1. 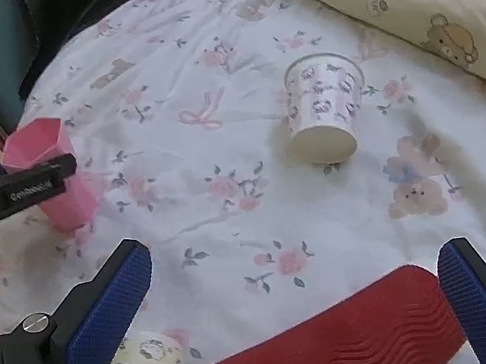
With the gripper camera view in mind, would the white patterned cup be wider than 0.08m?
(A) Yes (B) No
B
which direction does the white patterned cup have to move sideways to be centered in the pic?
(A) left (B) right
A
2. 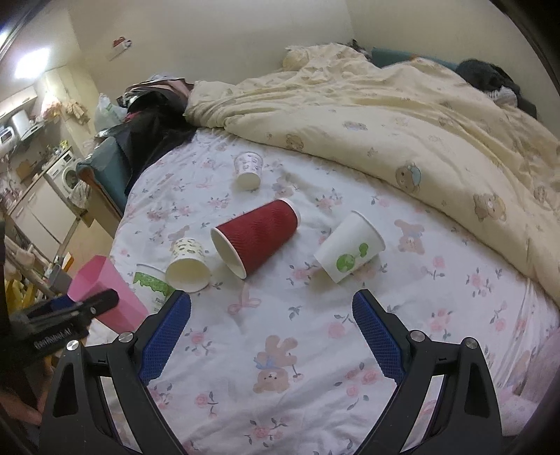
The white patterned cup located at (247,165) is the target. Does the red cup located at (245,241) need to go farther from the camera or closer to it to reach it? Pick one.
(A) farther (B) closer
A
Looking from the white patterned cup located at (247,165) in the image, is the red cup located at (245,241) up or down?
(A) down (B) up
A
